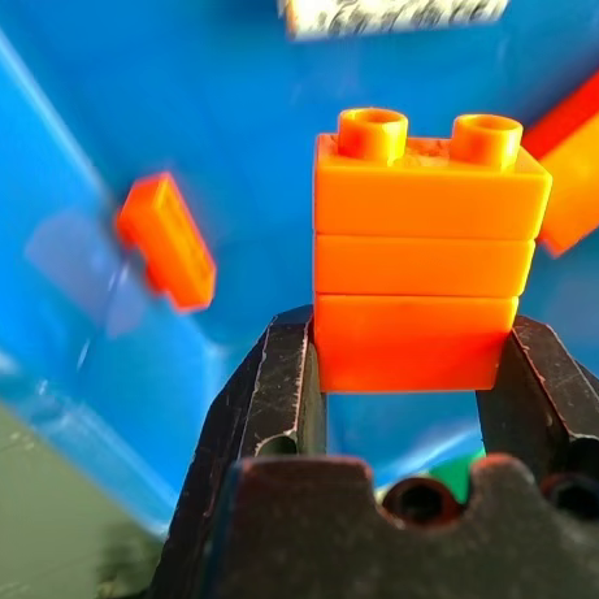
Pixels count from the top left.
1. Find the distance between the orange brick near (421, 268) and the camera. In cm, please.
about 8.0 centimetres
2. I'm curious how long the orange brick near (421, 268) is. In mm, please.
about 34 millimetres
